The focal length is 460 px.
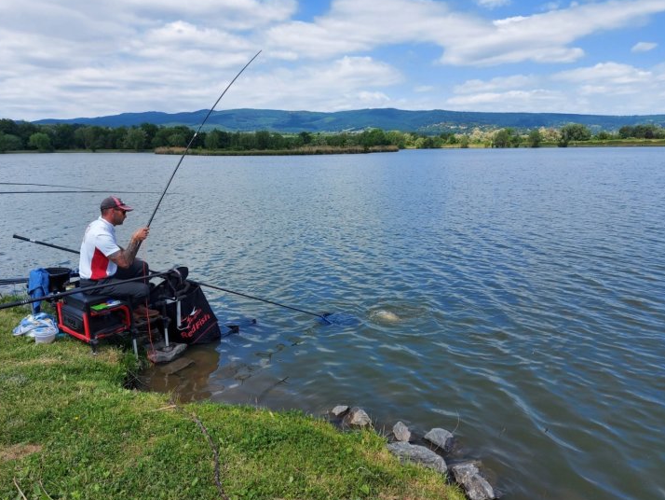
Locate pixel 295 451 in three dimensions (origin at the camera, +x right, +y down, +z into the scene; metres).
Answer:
(-0.43, 2.36, 5.40)

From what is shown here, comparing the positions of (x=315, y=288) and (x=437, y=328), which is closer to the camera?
(x=437, y=328)

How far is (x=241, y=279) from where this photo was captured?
49.3 feet

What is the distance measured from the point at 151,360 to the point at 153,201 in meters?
26.0

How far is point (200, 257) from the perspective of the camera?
17605 millimetres

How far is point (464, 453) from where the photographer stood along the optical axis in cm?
680

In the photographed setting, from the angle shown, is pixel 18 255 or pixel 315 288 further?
pixel 18 255

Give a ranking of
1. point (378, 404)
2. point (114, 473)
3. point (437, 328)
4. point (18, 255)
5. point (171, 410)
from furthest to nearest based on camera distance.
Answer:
1. point (18, 255)
2. point (437, 328)
3. point (378, 404)
4. point (171, 410)
5. point (114, 473)

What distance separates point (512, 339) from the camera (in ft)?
34.5

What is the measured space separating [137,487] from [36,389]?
304cm

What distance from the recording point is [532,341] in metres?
10.3

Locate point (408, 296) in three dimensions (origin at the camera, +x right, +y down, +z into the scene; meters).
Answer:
(2.18, 1.33, 13.39)

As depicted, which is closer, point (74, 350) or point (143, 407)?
point (143, 407)

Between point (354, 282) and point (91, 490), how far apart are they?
10.7 meters

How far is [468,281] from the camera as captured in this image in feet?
47.8

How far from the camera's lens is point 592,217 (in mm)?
24103

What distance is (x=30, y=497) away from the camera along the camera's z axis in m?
4.40

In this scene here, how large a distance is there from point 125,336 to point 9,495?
5.34m

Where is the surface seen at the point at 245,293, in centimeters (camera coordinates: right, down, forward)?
(-260, 130, 1380)

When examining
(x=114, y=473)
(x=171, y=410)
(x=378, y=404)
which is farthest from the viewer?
(x=378, y=404)

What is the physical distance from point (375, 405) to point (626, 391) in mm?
4503

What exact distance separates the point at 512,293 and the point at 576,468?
24.0ft

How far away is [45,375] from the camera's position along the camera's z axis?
7139 mm
